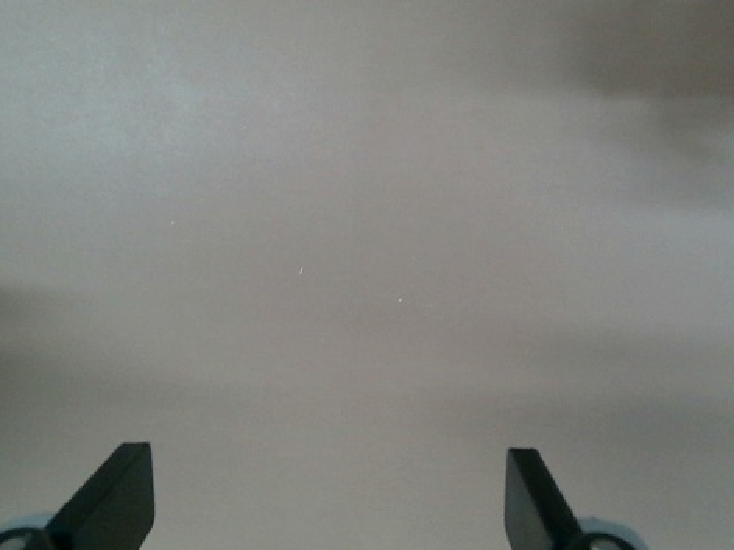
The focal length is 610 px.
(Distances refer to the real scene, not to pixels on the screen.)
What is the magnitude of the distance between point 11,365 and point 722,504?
70.5 centimetres

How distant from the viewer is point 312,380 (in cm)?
58.5

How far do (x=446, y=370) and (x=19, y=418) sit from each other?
422mm

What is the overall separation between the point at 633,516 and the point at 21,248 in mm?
646

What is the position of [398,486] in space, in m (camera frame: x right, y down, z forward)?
(0.030, 0.206, 0.598)

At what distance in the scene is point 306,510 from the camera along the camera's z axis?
60.5 centimetres

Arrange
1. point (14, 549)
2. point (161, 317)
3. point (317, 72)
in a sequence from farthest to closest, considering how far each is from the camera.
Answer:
1. point (161, 317)
2. point (317, 72)
3. point (14, 549)

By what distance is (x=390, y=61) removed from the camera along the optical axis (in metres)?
0.54

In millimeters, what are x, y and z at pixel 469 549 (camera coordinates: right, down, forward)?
(101, 270, 604)

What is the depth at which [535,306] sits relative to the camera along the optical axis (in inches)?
22.29

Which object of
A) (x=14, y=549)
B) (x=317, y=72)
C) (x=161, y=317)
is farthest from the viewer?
(x=161, y=317)

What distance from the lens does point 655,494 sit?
589 millimetres

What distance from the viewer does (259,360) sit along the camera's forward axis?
0.58 m

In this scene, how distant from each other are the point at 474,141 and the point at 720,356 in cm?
31.0

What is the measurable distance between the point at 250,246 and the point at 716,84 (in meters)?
0.45

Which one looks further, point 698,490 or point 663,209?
point 698,490

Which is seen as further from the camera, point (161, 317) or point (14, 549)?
point (161, 317)

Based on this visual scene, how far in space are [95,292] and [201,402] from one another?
14.7 cm

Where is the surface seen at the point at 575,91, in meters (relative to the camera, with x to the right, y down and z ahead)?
(0.189, -0.167, 0.535)

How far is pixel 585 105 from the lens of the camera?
1.762 feet

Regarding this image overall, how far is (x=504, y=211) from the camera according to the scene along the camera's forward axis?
1.818 feet

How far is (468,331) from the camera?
57.2 centimetres
